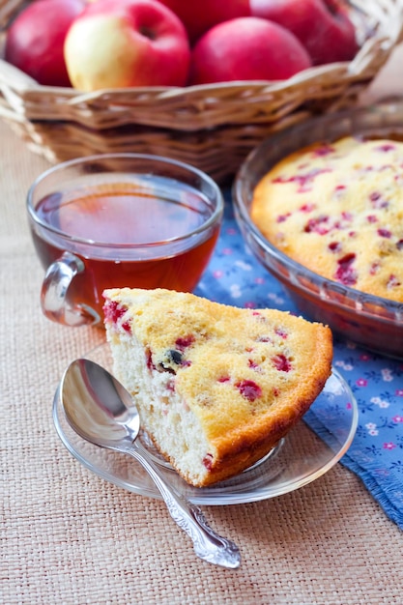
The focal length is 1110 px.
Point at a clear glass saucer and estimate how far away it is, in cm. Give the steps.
Pixel: (253, 480)
Edges: (76, 457), (349, 446)
Span in the image = sqrt((349 - 76)**2 + (457 - 446)**2) = 273 px
Real span ~ 12.7 cm
Depth = focal length * real span / span in the image = 1110 * 12.7 / 273 = 51.6 cm
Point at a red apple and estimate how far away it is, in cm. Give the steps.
Pixel: (246, 52)
Edges: (192, 56), (304, 49)
Span in the image = sqrt((304 - 192)**2 + (56 - 49)**2) = 112 px
Real span ~ 7.3 cm
Depth = focal length * real span / span in the image = 1110 * 7.3 / 112 = 72.3 cm
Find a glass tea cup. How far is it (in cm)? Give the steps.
Pixel: (120, 229)
Edges: (39, 256), (220, 194)
Span in the image = sqrt((220 - 39)**2 + (256 - 194)**2) = 191 px
Real span ~ 10.6 cm
Depth = focal length * real span / span in the image = 1110 * 10.6 / 191 = 61.6 cm
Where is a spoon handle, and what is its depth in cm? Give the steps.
Pixel: (190, 518)
Edges: (130, 447), (233, 568)
Span in the image = sqrt((233 - 130)**2 + (568 - 447)**2) = 159 px
Real span ~ 6.9 cm
Depth = focal length * real span / span in the image = 1110 * 6.9 / 159 = 48.2 cm
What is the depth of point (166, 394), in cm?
51.3
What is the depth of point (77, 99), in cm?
66.5
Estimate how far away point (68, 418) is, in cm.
52.5
